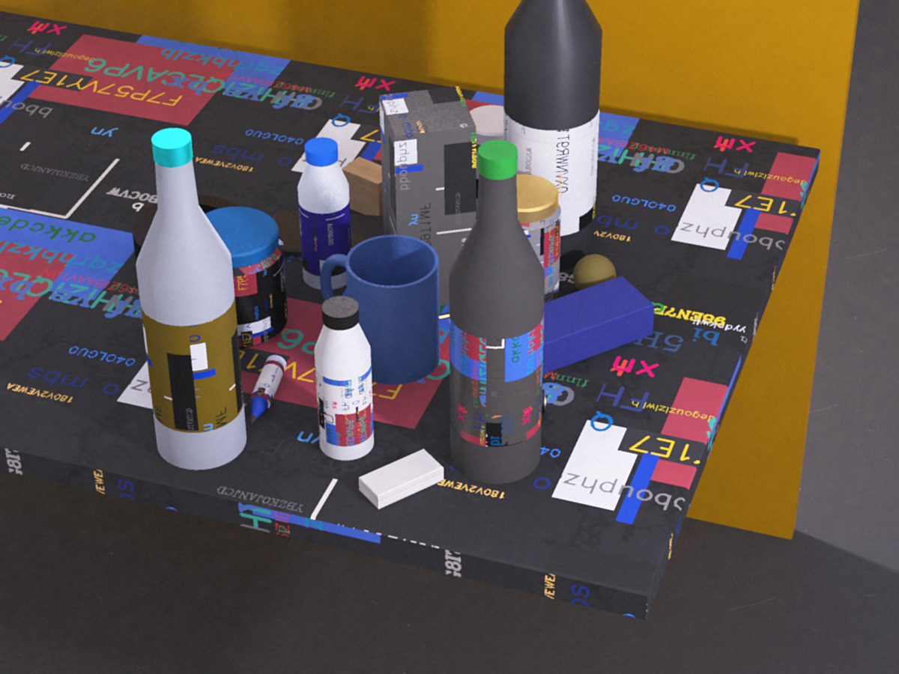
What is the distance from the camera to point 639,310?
1.88m

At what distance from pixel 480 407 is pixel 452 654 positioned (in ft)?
2.58

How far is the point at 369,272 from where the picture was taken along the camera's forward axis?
6.123 feet

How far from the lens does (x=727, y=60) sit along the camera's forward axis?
87.41 inches

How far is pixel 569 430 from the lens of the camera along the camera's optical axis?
70.86 inches

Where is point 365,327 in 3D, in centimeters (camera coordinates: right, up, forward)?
(-7.3, 0.8, 182.4)

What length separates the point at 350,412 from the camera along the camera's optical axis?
5.707 ft

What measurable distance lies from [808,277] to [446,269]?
58.3 centimetres

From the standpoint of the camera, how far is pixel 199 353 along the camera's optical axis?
1690 mm

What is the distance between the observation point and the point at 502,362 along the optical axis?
1.67 meters

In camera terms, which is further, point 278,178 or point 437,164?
point 278,178

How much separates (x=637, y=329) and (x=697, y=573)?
0.71 metres

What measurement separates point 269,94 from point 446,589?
64.3cm

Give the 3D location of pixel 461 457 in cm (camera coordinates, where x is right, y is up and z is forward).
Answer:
(1.0, -10.0, 174.4)

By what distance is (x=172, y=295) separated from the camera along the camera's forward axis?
1.65 meters

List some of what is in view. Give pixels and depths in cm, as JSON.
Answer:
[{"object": "ball", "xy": [592, 271], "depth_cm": 192.9}, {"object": "bottle", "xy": [496, 333], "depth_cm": 165.1}]

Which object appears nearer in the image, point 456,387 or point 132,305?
point 456,387

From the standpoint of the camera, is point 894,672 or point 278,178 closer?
point 278,178
